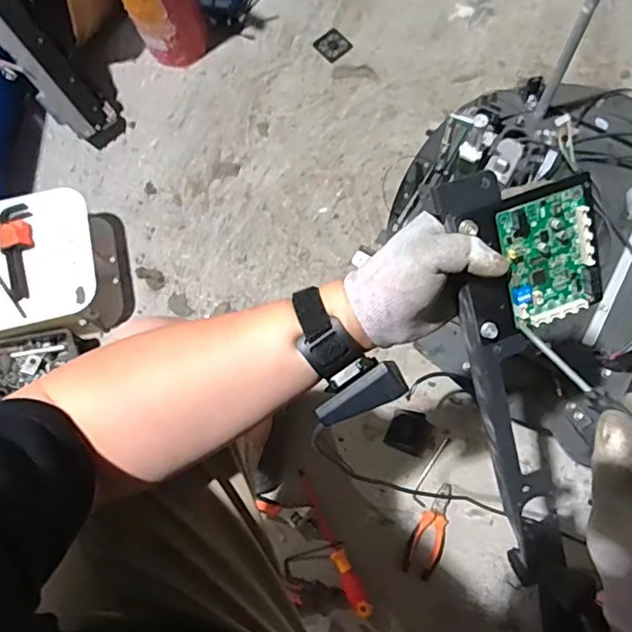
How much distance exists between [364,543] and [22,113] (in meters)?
1.075

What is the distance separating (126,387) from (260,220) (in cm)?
75.6

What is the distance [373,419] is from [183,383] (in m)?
0.640

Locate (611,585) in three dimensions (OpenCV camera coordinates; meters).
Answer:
(0.174, 0.159, 0.294)

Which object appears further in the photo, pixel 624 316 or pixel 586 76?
pixel 586 76

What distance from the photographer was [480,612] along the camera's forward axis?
2.741ft

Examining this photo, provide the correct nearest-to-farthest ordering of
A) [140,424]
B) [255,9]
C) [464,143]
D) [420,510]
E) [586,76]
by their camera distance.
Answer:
1. [140,424]
2. [464,143]
3. [420,510]
4. [586,76]
5. [255,9]

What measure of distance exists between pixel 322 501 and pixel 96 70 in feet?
3.165

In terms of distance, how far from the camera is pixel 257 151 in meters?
1.131

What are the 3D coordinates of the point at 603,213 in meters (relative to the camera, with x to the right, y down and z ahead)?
(0.468, -0.167, 0.834)

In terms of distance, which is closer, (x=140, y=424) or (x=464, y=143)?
(x=140, y=424)

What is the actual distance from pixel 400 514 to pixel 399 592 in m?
0.124

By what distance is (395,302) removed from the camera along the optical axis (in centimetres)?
36.7

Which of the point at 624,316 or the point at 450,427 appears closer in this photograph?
the point at 624,316

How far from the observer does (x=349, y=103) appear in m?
1.144

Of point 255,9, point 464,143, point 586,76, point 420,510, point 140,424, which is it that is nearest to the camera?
point 140,424

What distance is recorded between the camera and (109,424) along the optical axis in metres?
0.362

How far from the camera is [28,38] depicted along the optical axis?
1016 mm

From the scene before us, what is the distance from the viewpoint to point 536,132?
0.896 metres

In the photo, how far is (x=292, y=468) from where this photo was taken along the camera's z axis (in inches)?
36.29

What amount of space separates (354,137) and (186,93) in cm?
37.4

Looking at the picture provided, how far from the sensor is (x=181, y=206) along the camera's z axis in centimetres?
110.6

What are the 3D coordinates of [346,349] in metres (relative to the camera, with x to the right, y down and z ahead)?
(0.023, 0.025, 0.383)
